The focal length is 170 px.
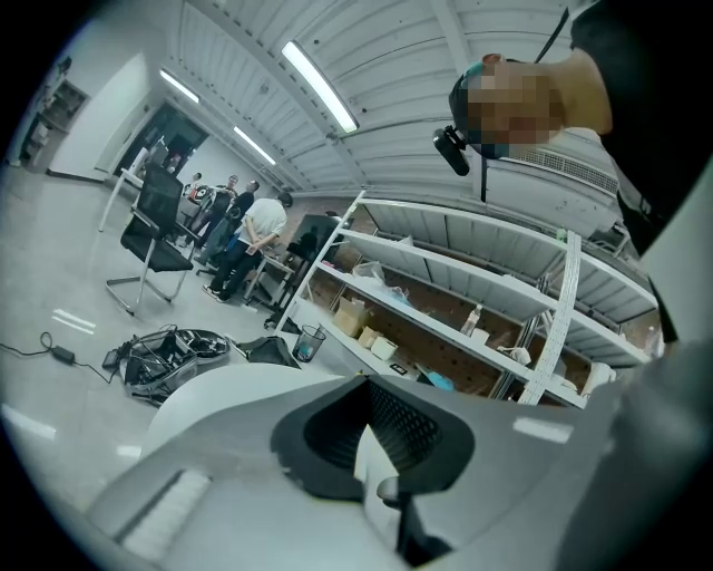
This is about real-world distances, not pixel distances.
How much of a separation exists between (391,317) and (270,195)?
5121 millimetres

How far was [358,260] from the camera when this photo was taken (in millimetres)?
2239

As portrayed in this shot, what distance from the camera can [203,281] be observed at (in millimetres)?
1698

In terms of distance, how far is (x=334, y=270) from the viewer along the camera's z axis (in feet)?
4.852

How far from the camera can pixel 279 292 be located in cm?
252.8

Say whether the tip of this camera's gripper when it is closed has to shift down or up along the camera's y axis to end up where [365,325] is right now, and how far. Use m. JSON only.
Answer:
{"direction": "down", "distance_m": 0.232}

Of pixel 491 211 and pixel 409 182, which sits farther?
pixel 409 182

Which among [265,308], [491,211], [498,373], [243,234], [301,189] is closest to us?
[498,373]

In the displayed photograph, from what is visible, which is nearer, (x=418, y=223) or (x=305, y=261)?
(x=418, y=223)

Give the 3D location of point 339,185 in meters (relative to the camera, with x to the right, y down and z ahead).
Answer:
(-0.468, -2.312, 3.363)

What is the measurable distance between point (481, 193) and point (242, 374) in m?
2.455

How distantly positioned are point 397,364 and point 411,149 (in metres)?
2.455

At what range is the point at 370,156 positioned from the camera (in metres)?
2.193

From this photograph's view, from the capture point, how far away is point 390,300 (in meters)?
1.118

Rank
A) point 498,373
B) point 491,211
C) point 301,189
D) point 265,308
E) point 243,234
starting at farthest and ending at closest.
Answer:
1. point 301,189
2. point 265,308
3. point 243,234
4. point 491,211
5. point 498,373

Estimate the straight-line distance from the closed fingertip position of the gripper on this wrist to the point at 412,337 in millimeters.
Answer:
1594

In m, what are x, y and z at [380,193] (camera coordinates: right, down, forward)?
(0.311, -1.493, 2.383)

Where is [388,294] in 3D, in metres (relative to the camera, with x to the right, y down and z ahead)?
(0.203, 0.039, 1.208)

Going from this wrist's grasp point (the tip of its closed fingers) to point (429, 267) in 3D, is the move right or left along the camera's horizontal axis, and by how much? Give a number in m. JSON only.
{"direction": "right", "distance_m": 0.566}

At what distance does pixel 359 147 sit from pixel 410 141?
87.1 cm

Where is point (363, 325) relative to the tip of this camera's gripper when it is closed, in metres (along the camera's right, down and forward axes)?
(0.019, 0.227, 1.197)

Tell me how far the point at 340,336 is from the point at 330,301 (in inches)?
39.86

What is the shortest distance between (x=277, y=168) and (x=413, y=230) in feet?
13.720

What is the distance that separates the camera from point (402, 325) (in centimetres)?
165.5

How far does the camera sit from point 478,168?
4.216ft

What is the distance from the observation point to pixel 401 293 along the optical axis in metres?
1.178

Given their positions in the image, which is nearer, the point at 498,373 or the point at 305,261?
the point at 498,373
